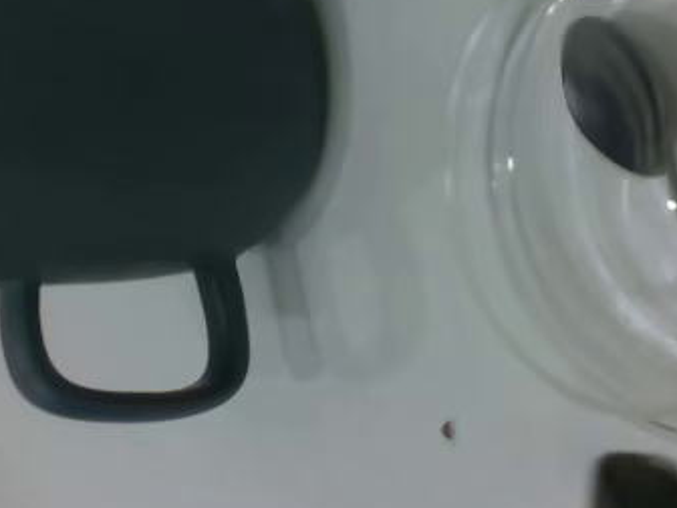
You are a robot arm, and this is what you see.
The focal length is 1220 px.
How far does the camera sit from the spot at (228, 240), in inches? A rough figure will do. 11 in.
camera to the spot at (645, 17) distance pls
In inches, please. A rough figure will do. 8 in.
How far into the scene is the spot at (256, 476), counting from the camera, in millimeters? 331 mm.
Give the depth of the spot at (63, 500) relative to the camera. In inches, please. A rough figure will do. 17 in.
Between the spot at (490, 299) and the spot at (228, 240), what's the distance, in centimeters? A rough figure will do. 7 cm.
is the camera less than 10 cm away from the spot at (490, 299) No.
